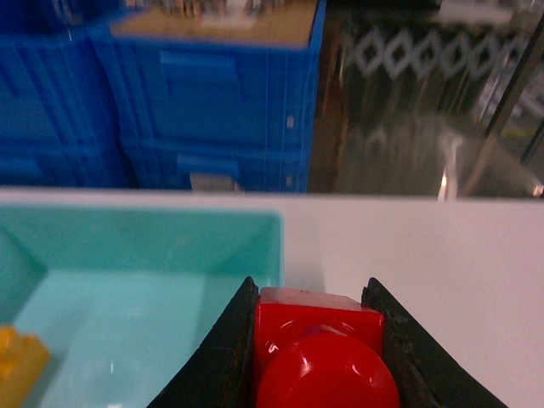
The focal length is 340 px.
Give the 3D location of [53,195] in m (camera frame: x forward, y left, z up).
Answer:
(0.523, 0.339, 0.025)

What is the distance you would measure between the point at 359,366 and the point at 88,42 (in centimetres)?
56.1

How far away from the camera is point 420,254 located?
1.490 ft

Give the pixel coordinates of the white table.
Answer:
[442, 254]

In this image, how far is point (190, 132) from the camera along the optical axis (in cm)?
54.5

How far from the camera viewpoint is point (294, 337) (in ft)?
0.25

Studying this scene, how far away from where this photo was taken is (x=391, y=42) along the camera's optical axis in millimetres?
1290

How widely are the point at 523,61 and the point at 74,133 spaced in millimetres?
1309

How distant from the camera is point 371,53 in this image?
4.315ft

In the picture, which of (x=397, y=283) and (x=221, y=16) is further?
(x=221, y=16)

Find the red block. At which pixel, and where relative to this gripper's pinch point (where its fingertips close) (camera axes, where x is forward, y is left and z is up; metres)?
[319,348], offset (-0.035, 0.001, -0.003)

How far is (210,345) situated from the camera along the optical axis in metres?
0.07

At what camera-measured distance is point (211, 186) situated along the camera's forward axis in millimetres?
605

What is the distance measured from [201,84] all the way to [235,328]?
1.555 feet

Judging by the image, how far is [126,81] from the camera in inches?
19.67

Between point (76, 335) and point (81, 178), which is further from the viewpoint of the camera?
point (81, 178)

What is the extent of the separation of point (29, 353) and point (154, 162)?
0.35m

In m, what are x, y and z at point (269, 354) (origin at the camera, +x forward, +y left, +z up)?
(0.074, 0.001, -0.031)

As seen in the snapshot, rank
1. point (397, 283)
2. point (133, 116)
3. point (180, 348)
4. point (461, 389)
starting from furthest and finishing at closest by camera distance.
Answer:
1. point (133, 116)
2. point (397, 283)
3. point (180, 348)
4. point (461, 389)
